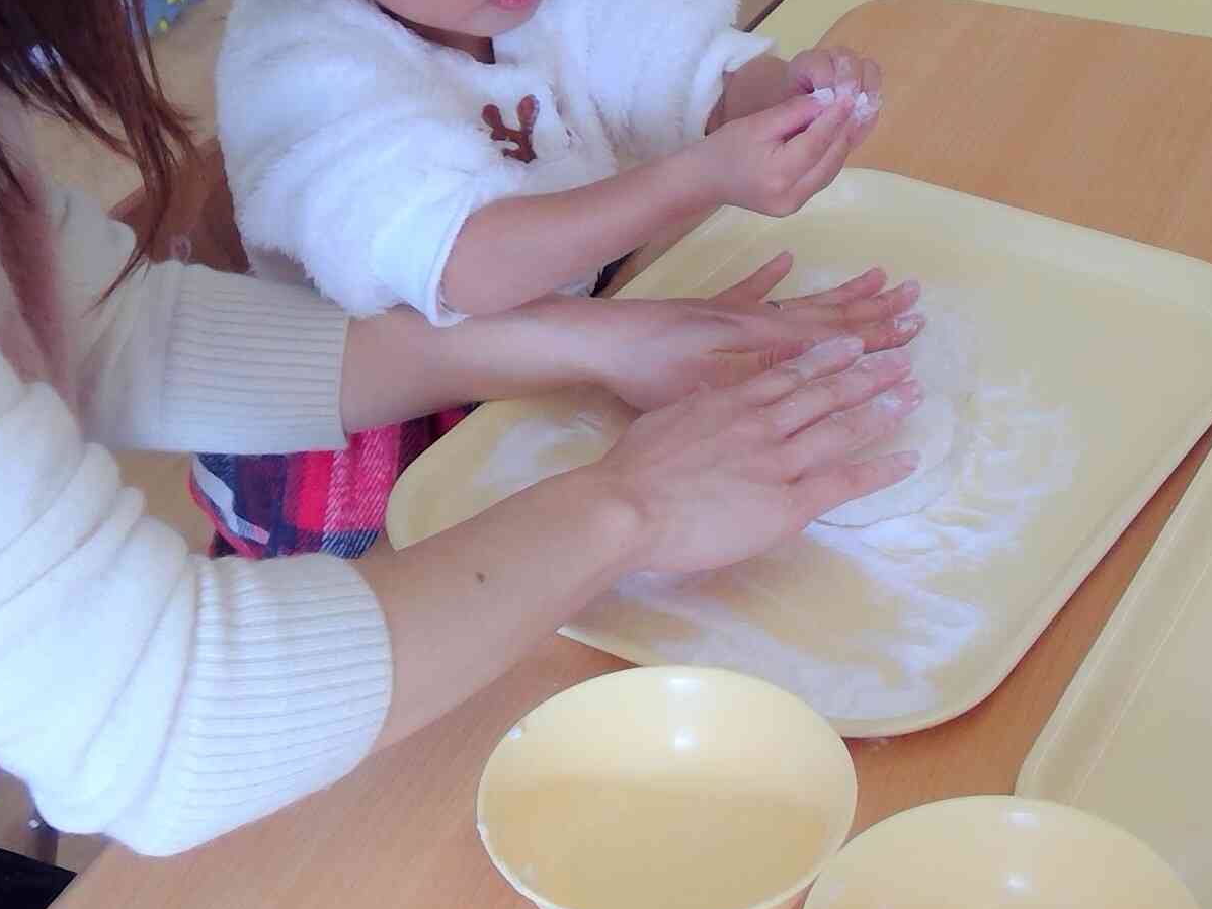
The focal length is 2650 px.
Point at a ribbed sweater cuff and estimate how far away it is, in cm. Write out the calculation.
Position in the image: (272, 693)
Opposite edges: (182, 847), (342, 560)
Span in pixels = sqrt((342 - 182)**2 + (847 - 560)**2) = 329 px
Physical span ~ 10.7 cm
Depth = focal length * physical span / span in pixels = 2650 * 10.7 / 329 = 86.2 cm
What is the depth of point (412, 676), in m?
0.888
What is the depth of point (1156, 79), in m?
1.287
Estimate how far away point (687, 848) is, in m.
0.860
